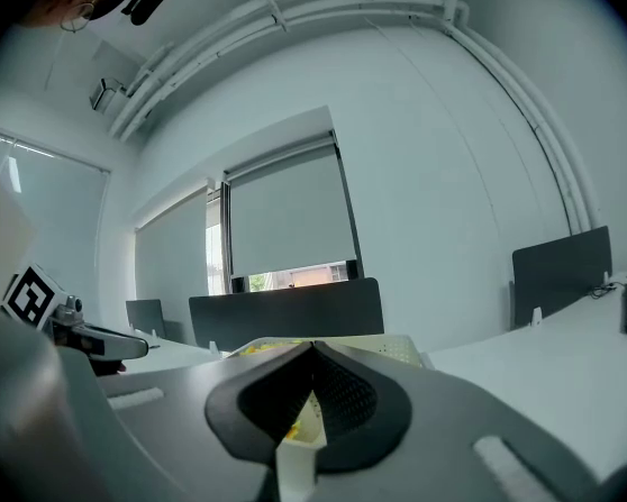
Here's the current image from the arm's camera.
> Which of the point at (290,339) and the basket seen at (397,347) is at the greater distance from the camera?
(1) the basket seen at (397,347)
(2) the point at (290,339)
2
> Checking: how far is the point at (208,343) from the point at (179,185)?
(1) 40.5 in
(2) 68.2 in
1
> In this image, is the point at (235,127) over 18 in away from the camera?
(1) Yes
(2) No
1
> Is the point at (296,336) further away from the camera than the point at (208,343)?
(1) No
(2) Yes
1
> which one closer to camera, the point at (207,288) or the point at (364,230)?
(1) the point at (364,230)
(2) the point at (207,288)
1
> Estimate the camera's range to the point at (179,185).
(1) 38.1 in
(2) 17.7 in
(3) 82.0 in
1
> Please estimate how far the basket seen at (397,347) lies from the point at (207,288).
(1) 70.3 in
(2) 21.8 in
(3) 39.1 in
(4) 126.3 in
3
